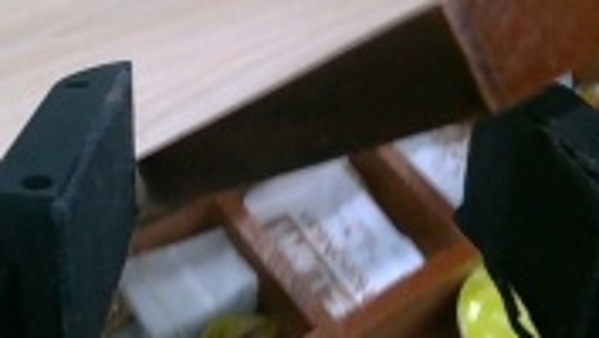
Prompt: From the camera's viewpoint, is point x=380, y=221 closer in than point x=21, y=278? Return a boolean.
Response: false

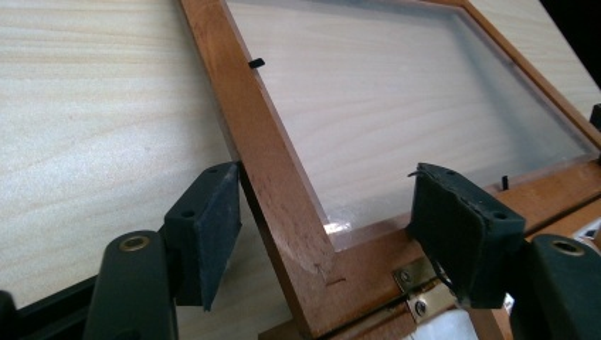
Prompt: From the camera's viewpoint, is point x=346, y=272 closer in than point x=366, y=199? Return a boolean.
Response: true

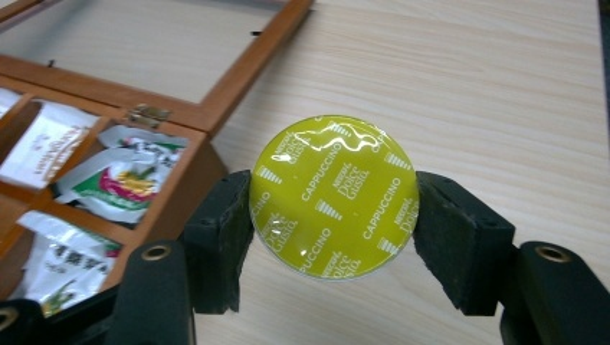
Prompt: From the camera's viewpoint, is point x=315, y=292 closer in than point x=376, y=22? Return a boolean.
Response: true

